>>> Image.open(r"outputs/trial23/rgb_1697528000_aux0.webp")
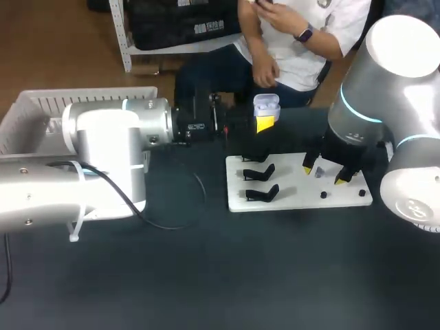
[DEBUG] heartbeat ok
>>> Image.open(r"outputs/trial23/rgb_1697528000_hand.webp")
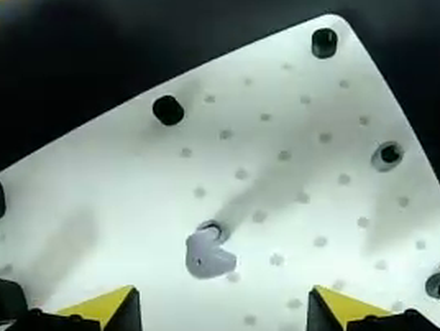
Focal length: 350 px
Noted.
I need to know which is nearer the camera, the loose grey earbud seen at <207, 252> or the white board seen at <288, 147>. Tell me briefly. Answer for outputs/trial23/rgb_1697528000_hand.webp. Looks like the loose grey earbud.
